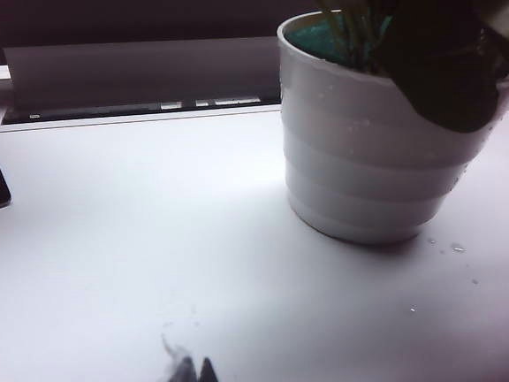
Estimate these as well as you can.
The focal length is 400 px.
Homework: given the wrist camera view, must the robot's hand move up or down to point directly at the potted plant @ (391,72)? up
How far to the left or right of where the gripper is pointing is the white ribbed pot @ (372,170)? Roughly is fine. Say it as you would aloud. right four inches
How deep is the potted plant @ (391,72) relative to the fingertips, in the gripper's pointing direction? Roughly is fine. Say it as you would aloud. three inches
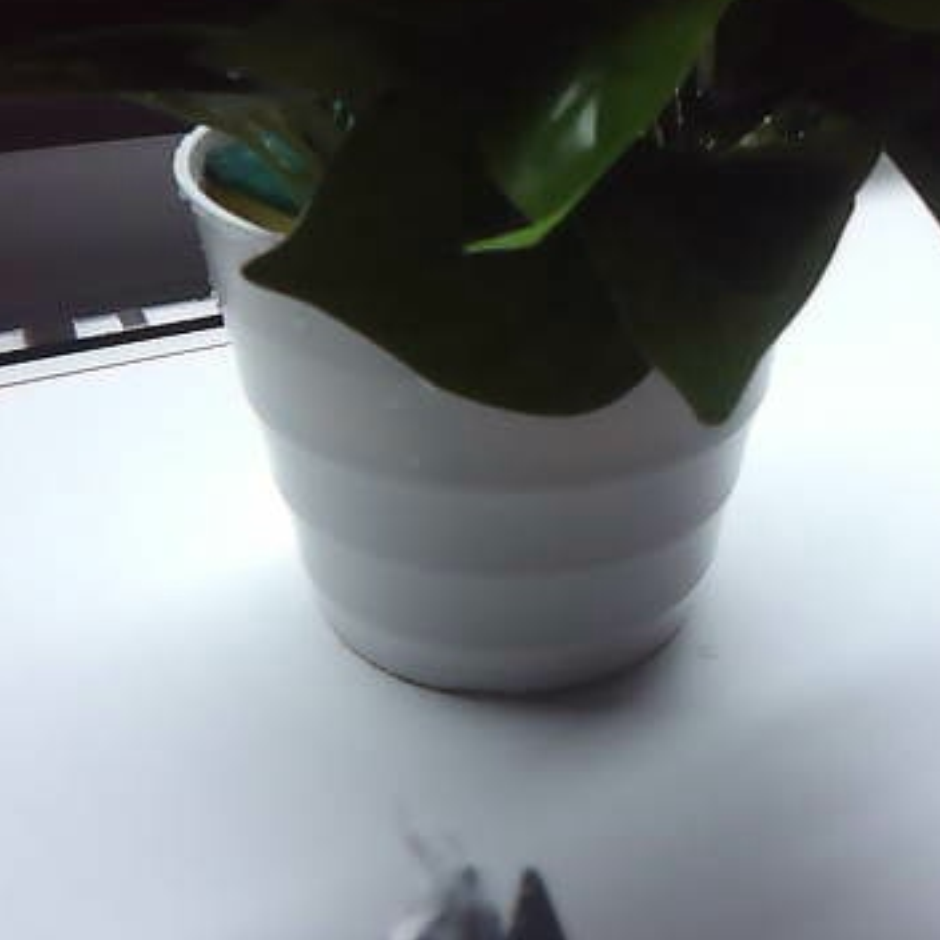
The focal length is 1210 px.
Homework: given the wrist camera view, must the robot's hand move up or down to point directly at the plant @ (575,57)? up
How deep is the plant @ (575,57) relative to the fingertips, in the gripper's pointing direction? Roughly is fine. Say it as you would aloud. four inches
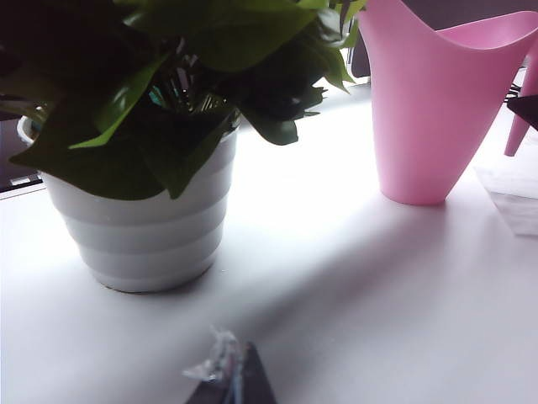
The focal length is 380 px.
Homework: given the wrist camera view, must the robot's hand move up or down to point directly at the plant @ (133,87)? up
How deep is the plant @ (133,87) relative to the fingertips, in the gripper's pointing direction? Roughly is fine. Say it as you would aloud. three inches
